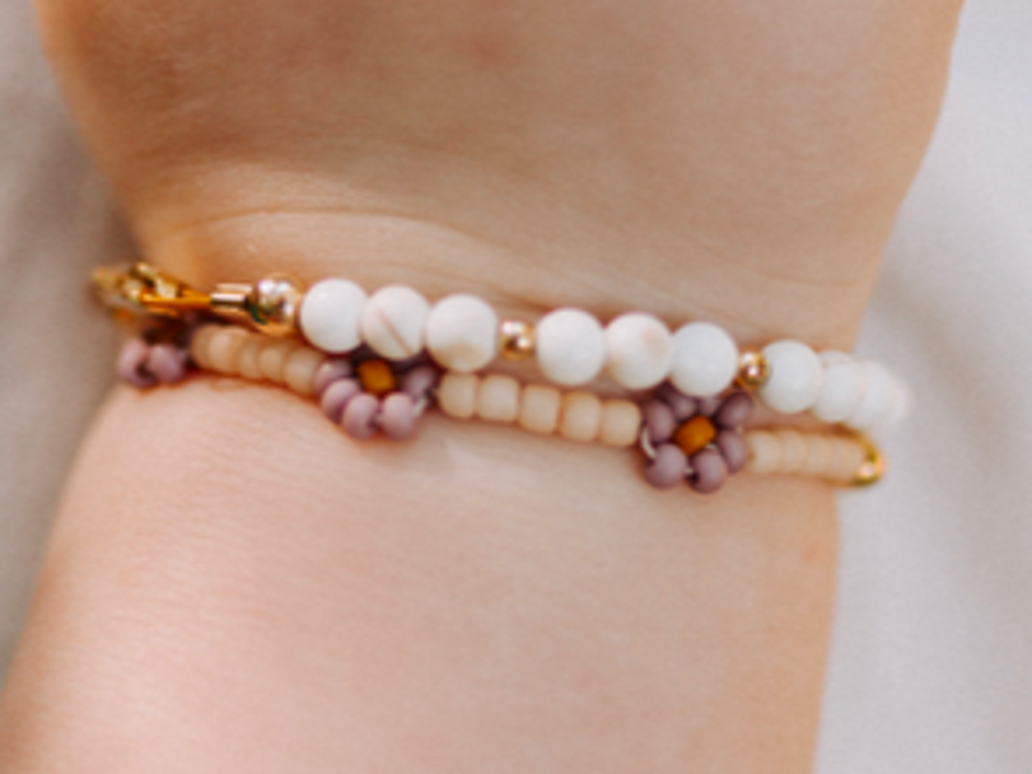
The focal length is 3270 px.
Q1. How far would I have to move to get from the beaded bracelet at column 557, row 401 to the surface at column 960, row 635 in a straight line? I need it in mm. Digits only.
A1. 41

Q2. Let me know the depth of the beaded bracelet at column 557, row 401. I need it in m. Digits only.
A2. 0.181

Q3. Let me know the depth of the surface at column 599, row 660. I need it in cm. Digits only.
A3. 18.1

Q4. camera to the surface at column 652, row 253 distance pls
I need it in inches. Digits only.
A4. 7.2

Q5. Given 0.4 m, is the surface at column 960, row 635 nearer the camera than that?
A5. yes

